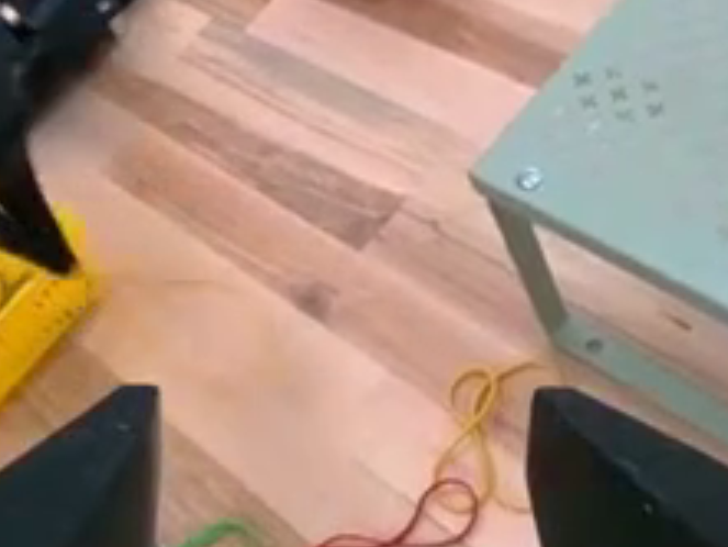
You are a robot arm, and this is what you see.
From where the picture was taken, point column 594, row 64 is about 41.4 centimeters away.
From the lens, point column 383, row 486 is about 50.0 centimeters away.
Along the camera's viewing axis, point column 51, row 120 is 70.4 centimeters out.
The vector from point column 51, row 120 to point column 120, row 308 has a length of 17.6 centimeters.
